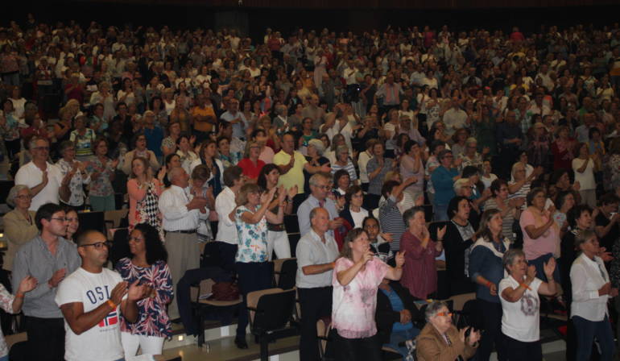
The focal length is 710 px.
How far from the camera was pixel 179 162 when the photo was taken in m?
7.84

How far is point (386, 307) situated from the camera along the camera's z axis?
5676 mm

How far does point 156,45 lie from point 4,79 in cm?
417

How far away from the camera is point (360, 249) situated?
4.98 meters

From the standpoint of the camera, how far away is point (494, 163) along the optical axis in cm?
1191

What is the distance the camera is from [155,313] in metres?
4.76

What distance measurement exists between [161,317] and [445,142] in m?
7.34

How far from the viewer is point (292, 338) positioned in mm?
6586

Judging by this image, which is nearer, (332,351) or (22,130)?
(332,351)

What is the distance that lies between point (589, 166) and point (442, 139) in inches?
85.5

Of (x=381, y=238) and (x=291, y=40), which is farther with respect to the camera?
(x=291, y=40)

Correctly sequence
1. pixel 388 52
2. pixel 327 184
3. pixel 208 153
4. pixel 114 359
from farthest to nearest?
pixel 388 52 > pixel 208 153 > pixel 327 184 > pixel 114 359

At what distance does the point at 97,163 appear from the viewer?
8453 mm

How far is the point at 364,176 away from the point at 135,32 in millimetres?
10358

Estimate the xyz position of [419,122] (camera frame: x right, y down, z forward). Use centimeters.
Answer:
(214, -114, 1384)

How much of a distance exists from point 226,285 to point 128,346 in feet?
5.62

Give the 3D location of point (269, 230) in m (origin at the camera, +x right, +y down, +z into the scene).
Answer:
(-0.39, 0.47, 6.76)

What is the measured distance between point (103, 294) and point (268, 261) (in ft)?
7.89

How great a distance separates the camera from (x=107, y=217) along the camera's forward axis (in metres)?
8.20

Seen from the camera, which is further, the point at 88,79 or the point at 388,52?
the point at 388,52

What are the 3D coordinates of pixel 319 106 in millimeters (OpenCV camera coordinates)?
(174, -1385, 13273)

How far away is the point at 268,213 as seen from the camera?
622 cm

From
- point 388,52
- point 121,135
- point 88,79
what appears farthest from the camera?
point 388,52
